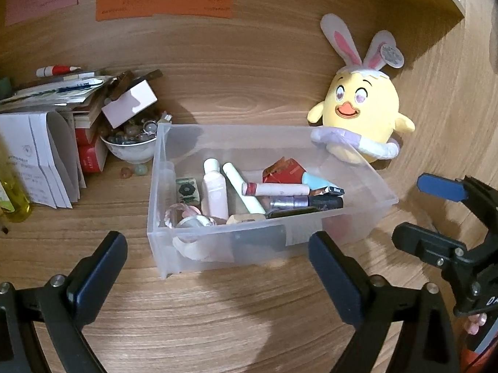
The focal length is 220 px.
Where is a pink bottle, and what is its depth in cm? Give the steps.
Pixel: (213, 182)
Opposite edges: (203, 190), (226, 188)
Size in pixels = sqrt((226 - 203)^2 + (190 - 188)^2) = 23 px
Physical size ≈ 2.9 cm
Distance = focal length * physical size / size in pixels = 220 * 2.9 / 23 = 27.7 cm
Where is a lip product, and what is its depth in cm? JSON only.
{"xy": [251, 189], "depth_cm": 25.2}
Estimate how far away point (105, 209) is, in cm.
25.1
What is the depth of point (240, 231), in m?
0.159
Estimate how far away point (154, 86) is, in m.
0.334
